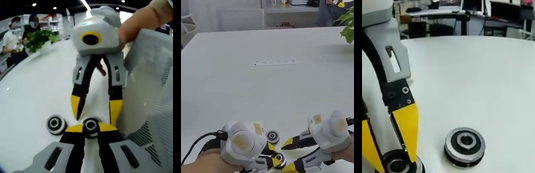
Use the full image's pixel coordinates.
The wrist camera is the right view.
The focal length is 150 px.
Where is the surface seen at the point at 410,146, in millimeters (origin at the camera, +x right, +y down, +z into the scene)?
(-28, 47, 109)

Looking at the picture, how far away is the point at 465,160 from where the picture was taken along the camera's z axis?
0.418ft

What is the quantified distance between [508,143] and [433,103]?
123 mm

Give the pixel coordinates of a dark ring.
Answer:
(464, 162)

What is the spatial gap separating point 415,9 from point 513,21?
6.463 feet

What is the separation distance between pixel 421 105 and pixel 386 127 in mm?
63

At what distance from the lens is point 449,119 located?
0.20 meters

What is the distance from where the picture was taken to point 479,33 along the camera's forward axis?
1955 millimetres

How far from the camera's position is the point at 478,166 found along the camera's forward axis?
14.1cm

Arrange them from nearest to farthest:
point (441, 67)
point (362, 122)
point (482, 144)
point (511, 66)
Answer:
1. point (362, 122)
2. point (482, 144)
3. point (441, 67)
4. point (511, 66)

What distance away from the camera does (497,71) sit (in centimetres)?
35.7

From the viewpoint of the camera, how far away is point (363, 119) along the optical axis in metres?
0.10

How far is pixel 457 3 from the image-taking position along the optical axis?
0.66 m

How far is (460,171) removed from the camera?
5.26 inches

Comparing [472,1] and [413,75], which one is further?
[472,1]

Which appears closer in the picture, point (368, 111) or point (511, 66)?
point (368, 111)

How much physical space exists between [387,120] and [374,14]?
13.4 centimetres

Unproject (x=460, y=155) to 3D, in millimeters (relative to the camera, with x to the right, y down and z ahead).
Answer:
(15, 62, 129)
